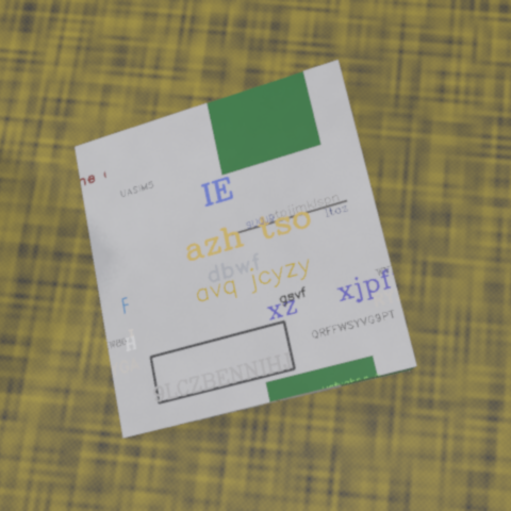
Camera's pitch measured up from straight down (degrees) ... 14 degrees
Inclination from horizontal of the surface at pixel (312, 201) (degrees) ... 12 degrees
